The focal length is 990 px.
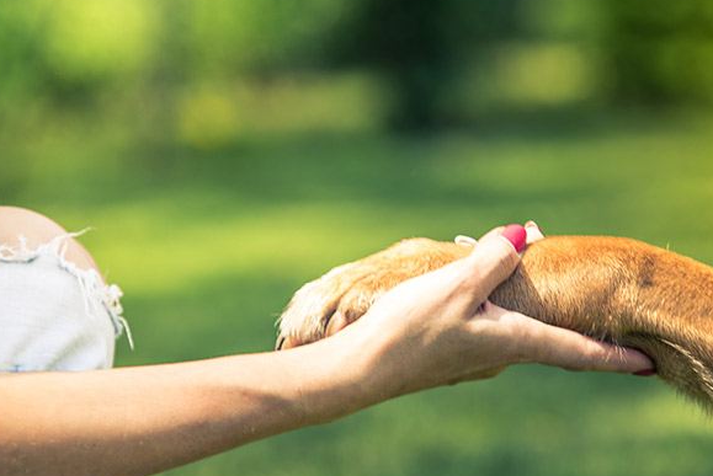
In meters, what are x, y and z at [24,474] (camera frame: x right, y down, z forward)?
(-0.45, 0.32, 1.37)

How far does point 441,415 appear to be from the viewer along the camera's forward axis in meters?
4.27

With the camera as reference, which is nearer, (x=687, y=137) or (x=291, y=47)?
(x=687, y=137)

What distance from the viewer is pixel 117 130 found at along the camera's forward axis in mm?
14330

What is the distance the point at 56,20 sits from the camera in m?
10.7

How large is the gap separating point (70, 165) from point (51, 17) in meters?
2.82

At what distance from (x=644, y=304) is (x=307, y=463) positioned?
222 cm

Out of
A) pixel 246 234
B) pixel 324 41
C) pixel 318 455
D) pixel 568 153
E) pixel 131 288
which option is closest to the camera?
pixel 318 455

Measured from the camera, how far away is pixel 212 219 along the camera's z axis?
29.9ft

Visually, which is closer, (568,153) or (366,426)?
(366,426)

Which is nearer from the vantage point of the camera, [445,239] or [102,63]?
[445,239]

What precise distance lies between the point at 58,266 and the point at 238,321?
154 inches

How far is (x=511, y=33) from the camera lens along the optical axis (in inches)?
855

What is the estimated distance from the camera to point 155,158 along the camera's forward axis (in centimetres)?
1252

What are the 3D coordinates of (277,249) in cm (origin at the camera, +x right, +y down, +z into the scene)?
(-60, 9, 766)

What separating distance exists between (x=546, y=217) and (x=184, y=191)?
434 centimetres

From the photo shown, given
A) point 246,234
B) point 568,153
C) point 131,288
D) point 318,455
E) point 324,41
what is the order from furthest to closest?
point 324,41 → point 568,153 → point 246,234 → point 131,288 → point 318,455

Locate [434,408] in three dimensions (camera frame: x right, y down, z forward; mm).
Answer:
(343, 758, 4365)

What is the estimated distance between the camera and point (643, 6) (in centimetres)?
1551

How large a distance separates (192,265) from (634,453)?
4.42 metres

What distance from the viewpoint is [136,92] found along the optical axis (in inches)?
526

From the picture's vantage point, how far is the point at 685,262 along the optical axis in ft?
6.15

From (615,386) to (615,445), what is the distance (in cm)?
82
